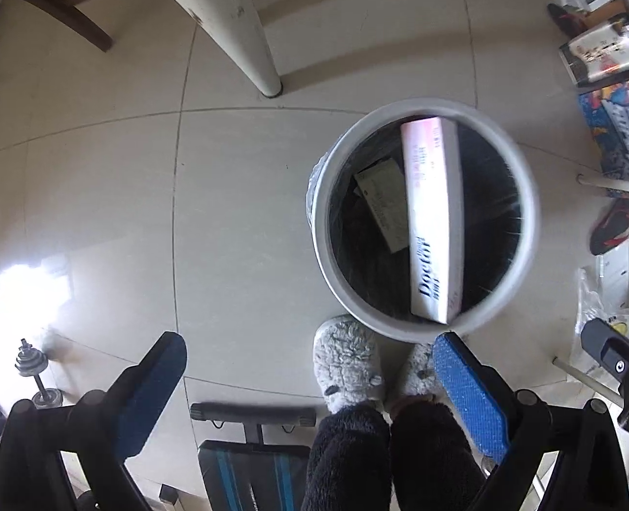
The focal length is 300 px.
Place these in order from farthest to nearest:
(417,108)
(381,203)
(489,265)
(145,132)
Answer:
(145,132)
(381,203)
(489,265)
(417,108)

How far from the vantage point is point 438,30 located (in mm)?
453

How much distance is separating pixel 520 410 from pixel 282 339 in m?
0.553

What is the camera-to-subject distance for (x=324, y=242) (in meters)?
0.278

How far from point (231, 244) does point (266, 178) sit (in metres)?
0.144

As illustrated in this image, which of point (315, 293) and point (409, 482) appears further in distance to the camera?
point (315, 293)

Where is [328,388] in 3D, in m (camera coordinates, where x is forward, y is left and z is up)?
(0.519, -0.026, -0.250)

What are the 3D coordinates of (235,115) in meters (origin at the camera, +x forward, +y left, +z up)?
(0.511, 0.151, 0.268)

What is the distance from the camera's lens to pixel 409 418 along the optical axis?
47.2cm

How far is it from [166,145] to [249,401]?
594mm

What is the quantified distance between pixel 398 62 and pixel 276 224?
401mm

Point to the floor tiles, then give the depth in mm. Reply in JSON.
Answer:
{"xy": [101, 188], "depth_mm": 548}

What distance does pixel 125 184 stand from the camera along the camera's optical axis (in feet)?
1.789

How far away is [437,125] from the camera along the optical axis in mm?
251

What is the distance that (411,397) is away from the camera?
51.6 centimetres

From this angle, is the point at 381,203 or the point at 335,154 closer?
the point at 335,154

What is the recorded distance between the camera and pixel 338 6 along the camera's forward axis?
45.5 cm

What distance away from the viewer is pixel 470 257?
1.186 ft
